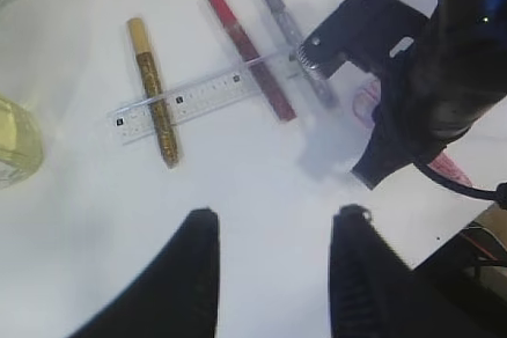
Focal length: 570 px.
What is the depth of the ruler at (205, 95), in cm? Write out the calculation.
Physical size ≈ 2.8 cm
Opposite edges: (200, 80), (211, 112)
Size in pixels = √((211 - 200)² + (112 - 80)²) = 34 px
Distance from the camera = focal length · physical size / size in pixels = 570 · 2.8 / 34 = 46.9 cm
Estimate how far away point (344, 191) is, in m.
0.47
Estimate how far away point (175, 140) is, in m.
0.46
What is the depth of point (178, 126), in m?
0.47
